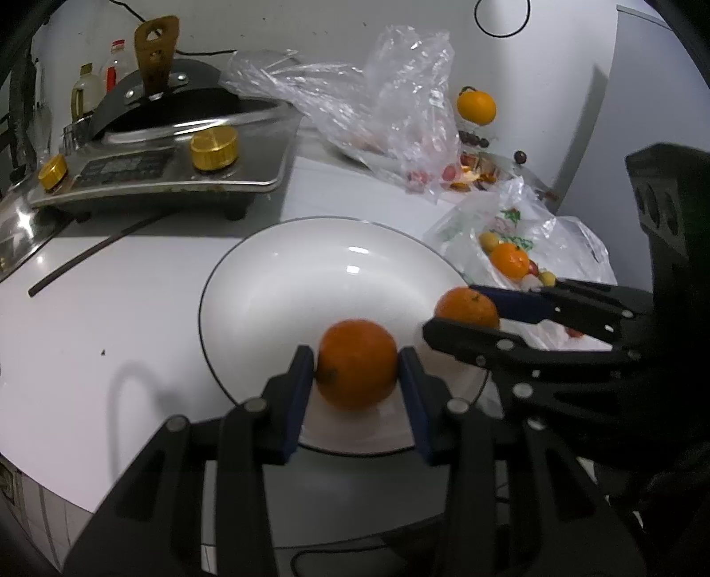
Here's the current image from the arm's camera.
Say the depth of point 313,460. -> about 11.4 cm
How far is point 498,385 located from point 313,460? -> about 9.4 cm
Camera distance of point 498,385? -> about 8.8 cm
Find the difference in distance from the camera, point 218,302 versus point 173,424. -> about 8.2 cm
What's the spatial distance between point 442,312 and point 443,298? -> about 0.8 cm
